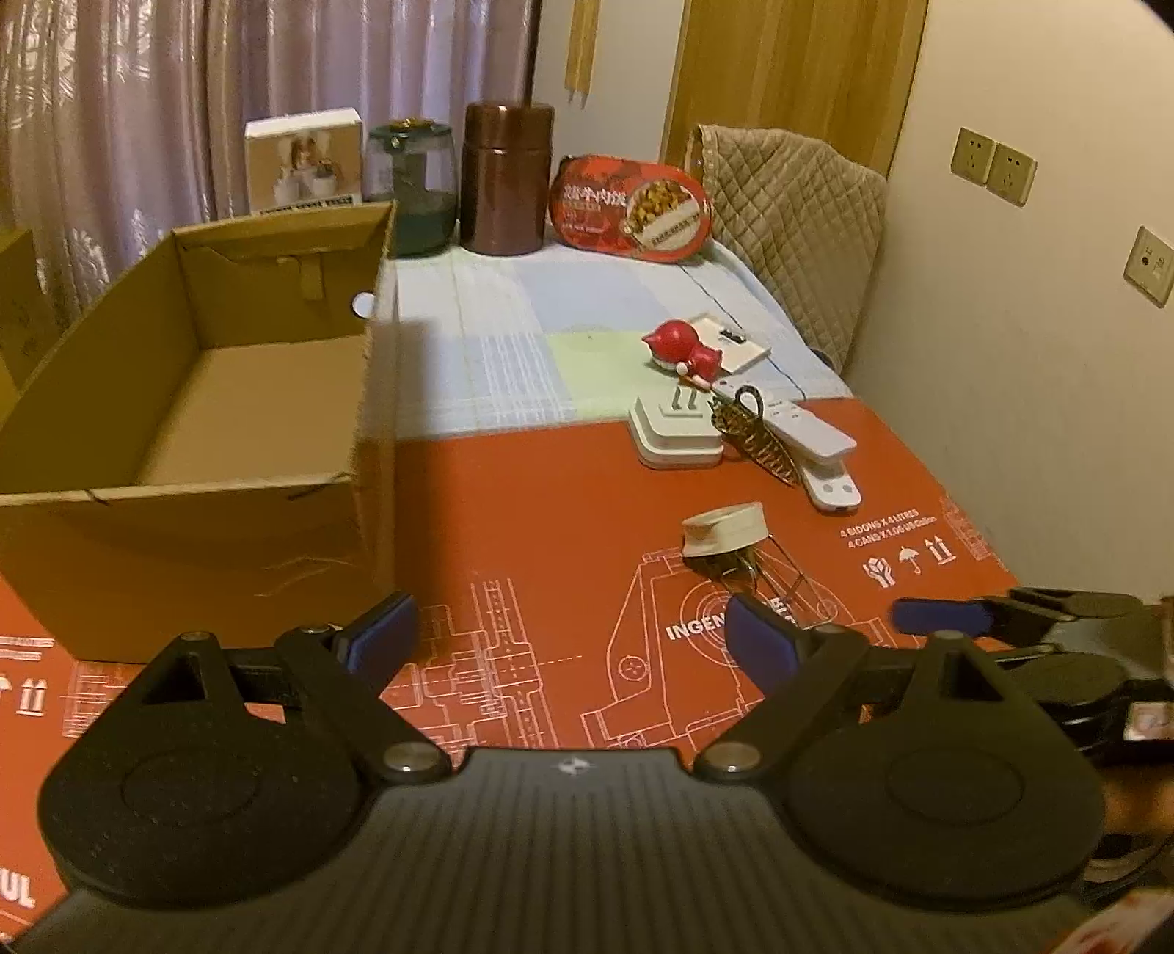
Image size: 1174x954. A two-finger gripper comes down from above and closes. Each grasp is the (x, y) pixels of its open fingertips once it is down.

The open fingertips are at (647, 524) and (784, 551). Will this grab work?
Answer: Yes

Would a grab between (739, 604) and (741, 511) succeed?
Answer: Yes

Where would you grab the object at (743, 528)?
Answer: [[659, 526], [774, 559]]

